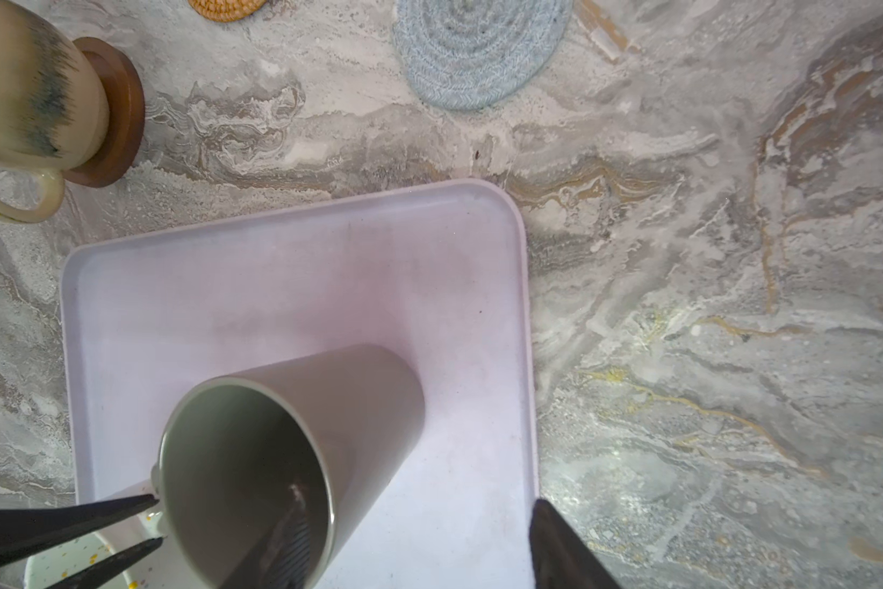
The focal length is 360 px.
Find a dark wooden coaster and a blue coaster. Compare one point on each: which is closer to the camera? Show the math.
Dark wooden coaster: pixel (103, 169), depth ≈ 29.5 cm
Blue coaster: pixel (472, 48), depth ≈ 21.0 cm
Compare the depths: 21.0 < 29.5
Closer: blue coaster
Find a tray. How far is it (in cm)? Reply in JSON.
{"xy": [400, 270], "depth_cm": 23.1}
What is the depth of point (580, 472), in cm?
20.7
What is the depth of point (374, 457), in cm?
15.7
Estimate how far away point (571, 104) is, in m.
0.201
